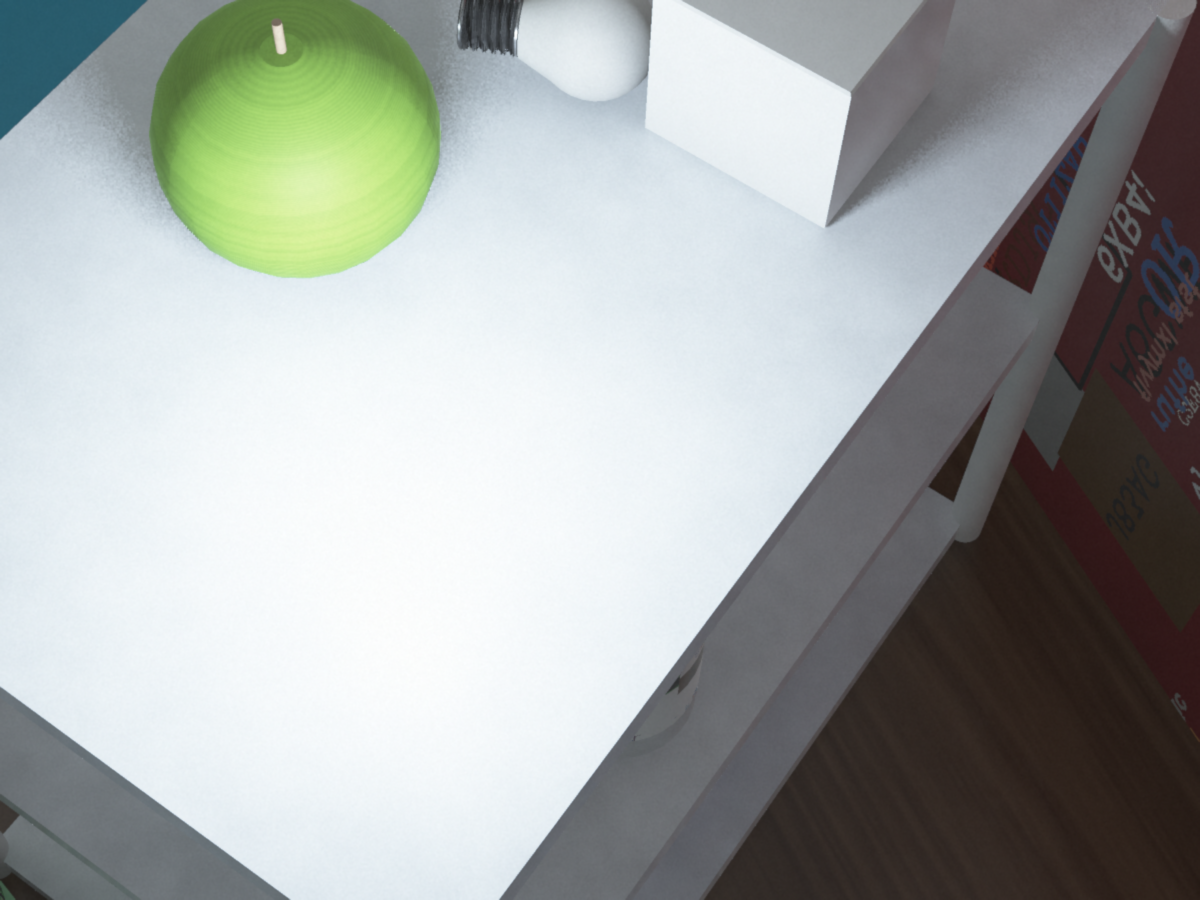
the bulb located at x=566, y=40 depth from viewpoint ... 56.1 cm
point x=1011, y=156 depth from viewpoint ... 58.1 cm
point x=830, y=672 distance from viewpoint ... 86.6 cm
